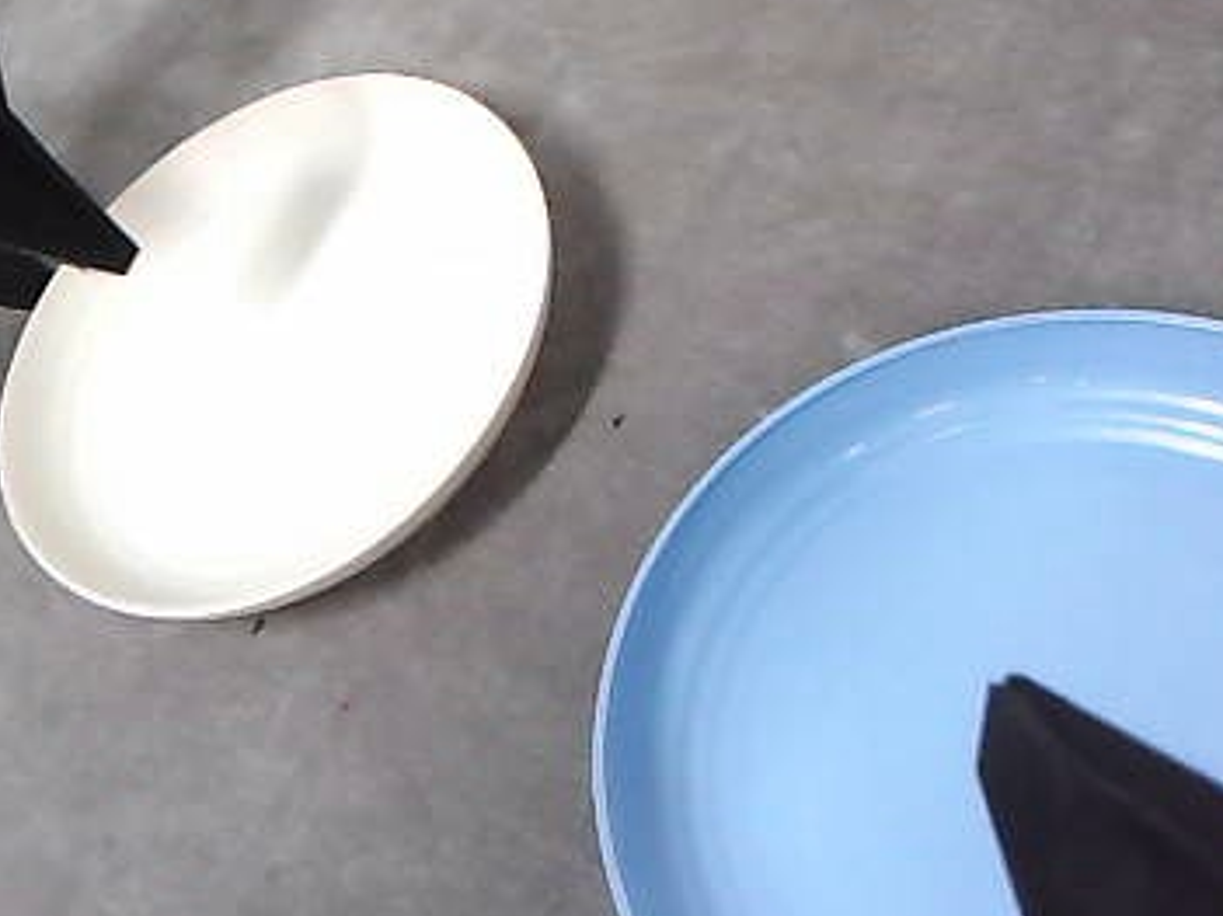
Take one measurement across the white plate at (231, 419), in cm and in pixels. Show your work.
Actual size ≈ 19.5 cm
Edges: (84, 597), (478, 104)
Apparent size = √((478 - 84)² + (597 - 104)²) = 631 px
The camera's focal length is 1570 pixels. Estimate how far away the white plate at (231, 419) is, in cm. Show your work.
Depth = focal length · actual size / apparent size = 1570 · 19.5 / 631 = 48.5 cm
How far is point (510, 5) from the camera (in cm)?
55.7
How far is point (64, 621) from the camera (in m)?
0.497
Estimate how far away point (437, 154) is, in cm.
50.9
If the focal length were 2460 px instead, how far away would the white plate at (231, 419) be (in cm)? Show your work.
Depth = focal length · actual size / apparent size = 2460 · 19.5 / 631 = 76.0 cm
